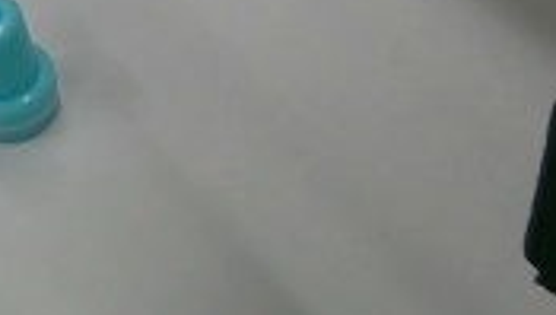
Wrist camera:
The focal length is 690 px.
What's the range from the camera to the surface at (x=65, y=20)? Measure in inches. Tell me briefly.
The estimated depth of the surface at (x=65, y=20) from the camera is 7.7 in.

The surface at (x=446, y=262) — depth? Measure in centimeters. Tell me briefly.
The surface at (x=446, y=262) lies at roughly 17.1 cm from the camera.

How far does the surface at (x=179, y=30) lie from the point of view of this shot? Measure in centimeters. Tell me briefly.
The surface at (x=179, y=30) has a depth from the camera of 19.9 cm.

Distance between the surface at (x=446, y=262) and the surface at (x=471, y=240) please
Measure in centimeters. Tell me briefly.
Measured point to point, the surface at (x=446, y=262) and the surface at (x=471, y=240) are 0.9 cm apart.

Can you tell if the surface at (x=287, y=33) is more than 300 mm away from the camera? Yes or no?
no

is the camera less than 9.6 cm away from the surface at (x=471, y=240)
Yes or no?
no

